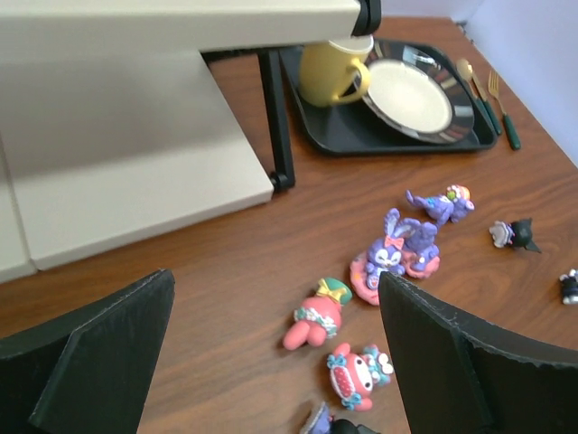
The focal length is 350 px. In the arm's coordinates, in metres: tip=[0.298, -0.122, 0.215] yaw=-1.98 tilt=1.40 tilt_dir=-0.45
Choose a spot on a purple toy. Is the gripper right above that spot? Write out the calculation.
Purple toy: at (452, 205)
Spot straight below the gripper: (224, 361)
Error right in the image ≈ 0.266 m
Error up in the image ≈ 0.192 m
Image right, in the arm's axes = (cos(yaw), sin(yaw)) = (cos(-1.98), sin(-1.98)) = (-0.398, -0.917)
Image up, in the arm's axes = (-sin(yaw), cos(yaw)) = (0.917, -0.398)
Move = error right × image right + error up × image up = 0.266 × (-0.398, -0.917) + 0.192 × (0.917, -0.398) = (0.070, -0.320) m
Goal = tip + move = (0.298, -0.122) + (0.070, -0.320) = (0.368, -0.442) m
Distance to move = √(0.070² + (-0.320)²) = 0.328 m
Lined up (within 0.02 m)? 0.328 ≥ 0.02, so no
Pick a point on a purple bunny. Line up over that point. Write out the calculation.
Purple bunny: at (384, 253)
Spot straight below the gripper: (224, 361)
Error right in the image ≈ 0.149 m
Error up in the image ≈ 0.104 m
Image right, in the arm's axes = (cos(yaw), sin(yaw)) = (cos(-1.98), sin(-1.98)) = (-0.398, -0.917)
Image up, in the arm's axes = (-sin(yaw), cos(yaw)) = (0.917, -0.398)
Move = error right × image right + error up × image up = 0.149 × (-0.398, -0.917) + 0.104 × (0.917, -0.398) = (0.036, -0.178) m
Goal = tip + move = (0.298, -0.122) + (0.036, -0.178) = (0.334, -0.300) m
Distance to move = √(0.036² + (-0.178)²) = 0.182 m
Lined up to begin with (within 0.02 m)? 0.182 ≥ 0.02, so no
